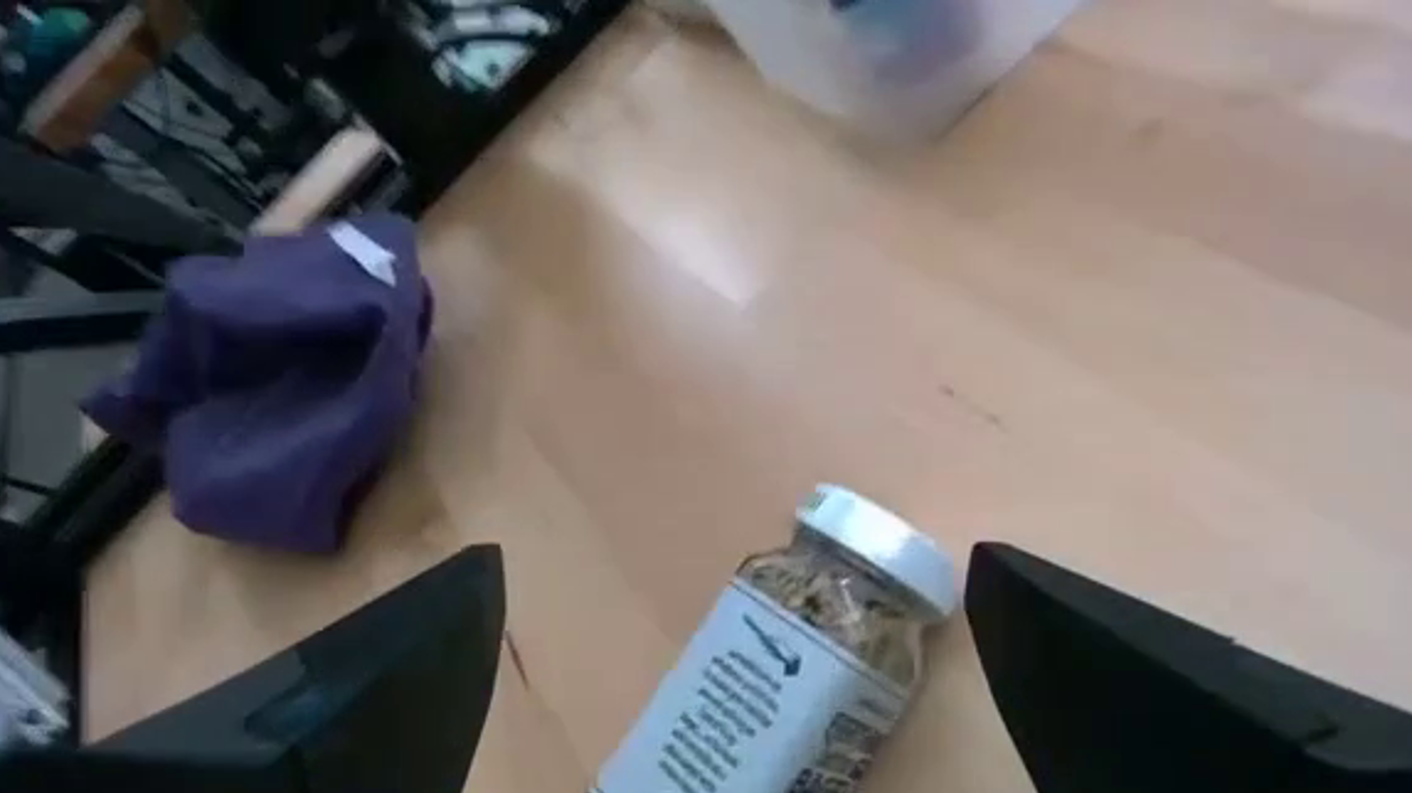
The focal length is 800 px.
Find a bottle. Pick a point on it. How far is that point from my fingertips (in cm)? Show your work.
Where the fingertips would meet: at (755, 571), depth: about 10.9 cm
Bottle: at (779, 703), depth: about 18.3 cm
Forward = object depth - fingertip depth = 18.3 - 10.9 = 7.4 cm
Right of the fingertips: about 1.3 cm
Down from the fingertips: about 4.3 cm
Distance = sqrt(forward^2 + right^2 + down^2) = sqrt(7.4^2 + 1.3^2 + 4.3^2) = 8.7 cm
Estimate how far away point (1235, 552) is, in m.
0.189
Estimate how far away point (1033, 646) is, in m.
0.095
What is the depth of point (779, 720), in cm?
18.1
